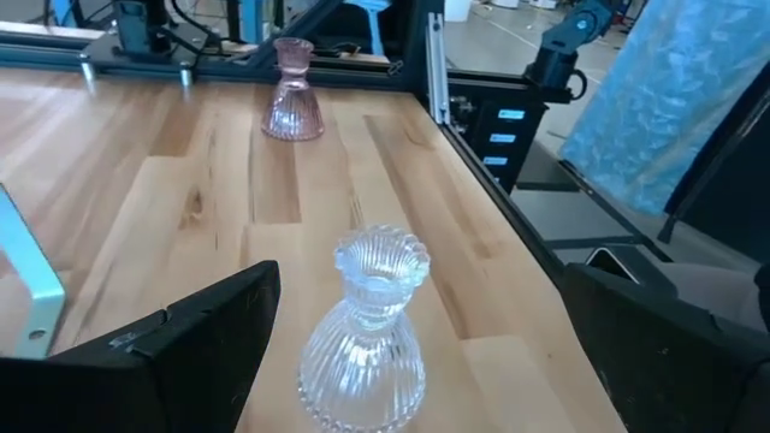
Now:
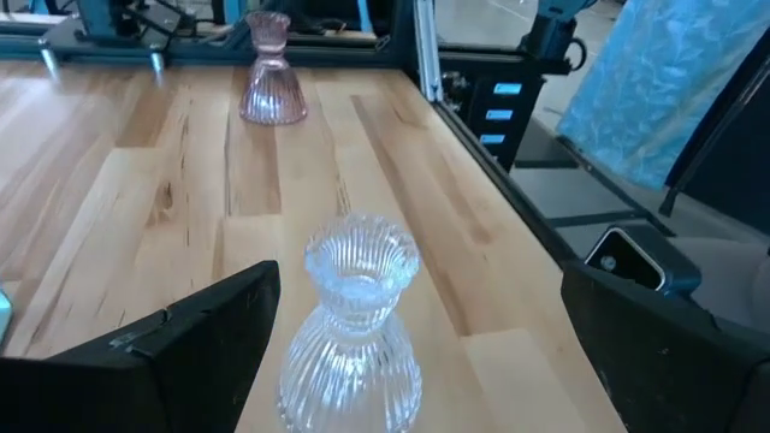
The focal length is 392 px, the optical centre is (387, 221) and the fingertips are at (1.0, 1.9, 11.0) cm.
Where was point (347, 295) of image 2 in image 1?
[370, 289]
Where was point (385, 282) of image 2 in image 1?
[401, 281]
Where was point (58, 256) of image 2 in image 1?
[103, 251]
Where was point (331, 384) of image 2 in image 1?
[348, 372]
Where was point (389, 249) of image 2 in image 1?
[404, 254]
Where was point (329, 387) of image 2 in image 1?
[346, 375]
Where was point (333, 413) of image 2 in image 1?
[349, 398]
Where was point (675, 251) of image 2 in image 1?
[655, 272]
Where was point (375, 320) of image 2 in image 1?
[391, 314]
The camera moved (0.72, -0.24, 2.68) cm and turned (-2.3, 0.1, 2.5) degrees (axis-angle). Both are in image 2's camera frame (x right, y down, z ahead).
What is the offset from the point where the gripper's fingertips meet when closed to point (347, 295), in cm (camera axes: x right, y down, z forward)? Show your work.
In image 1: (370, 289)
Lens distortion: small
With the camera's turn undone = (370, 289) rotated by (2.3, -0.1, -2.5) degrees = (372, 274)
Disparity in x = 372 - 347 = 25 px
Pixels from centre = 372 - 387 = -15 px
Depth = (focal length * move right - pixels from centre * move ahead) / disparity = (392 * 0.72 - (-15) * 2.68) / 25 = (282.24 - (-40.2)) / 25 = 322.44 / 25 = 12.9 cm
Right of the camera = (x - centre x) * depth / focal length = (347 - 387) * 12.9 / 392 = -1.3 cm
Down from the camera = (y - centre y) * depth / focal length = (295 - 221) * 12.9 / 392 = 2.4 cm
Offset = (right, down, depth) - fingertips = (-1.3, 2.4, 12.9) - (1.0, 1.9, 11.0) = (-2.3, 0.5, 1.9) cm
Would the fingertips close on that exact spot? no
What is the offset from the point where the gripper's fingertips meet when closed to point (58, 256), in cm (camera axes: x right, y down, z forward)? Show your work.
In image 1: (103, 251)
Lens distortion: small
With the camera's turn undone = (103, 251) rotated by (2.3, -0.1, -2.5) degrees = (104, 248)
Disparity in x = 104 - 58 = 46 px
Pixels from centre = 104 - 387 = -283 px
Depth = (focal length * move right - pixels from centre * move ahead) / disparity = (392 * 0.72 - (-283) * 2.68) / 46 = (282.24 - (-758.44)) / 46 = 1040.68 / 46 = 22.6 cm
Right of the camera ~ -19.3 cm
Down from the camera ~ 2.1 cm
Offset = (right, down, depth) - fingertips = (-19.3, 2.1, 22.6) - (1.0, 1.9, 11.0) = (-20.3, 0.2, 11.6) cm
Would the fingertips close on that exact spot? no
